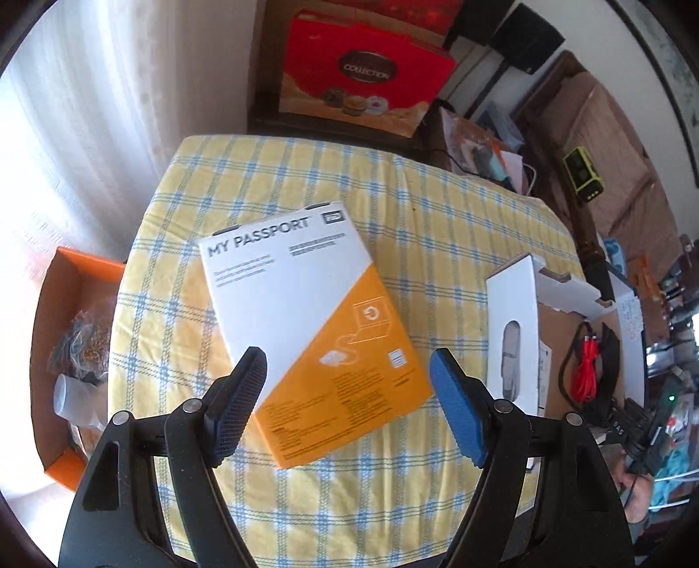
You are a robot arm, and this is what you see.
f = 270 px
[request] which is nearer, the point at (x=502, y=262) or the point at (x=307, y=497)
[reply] The point at (x=307, y=497).
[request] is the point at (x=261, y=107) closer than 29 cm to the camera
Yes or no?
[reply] No.
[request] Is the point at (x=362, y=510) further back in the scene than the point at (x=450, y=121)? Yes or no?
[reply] No.
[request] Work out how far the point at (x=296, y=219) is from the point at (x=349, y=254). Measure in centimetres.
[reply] 4.1 cm.
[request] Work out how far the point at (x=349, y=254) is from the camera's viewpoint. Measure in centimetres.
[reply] 16.9 cm.
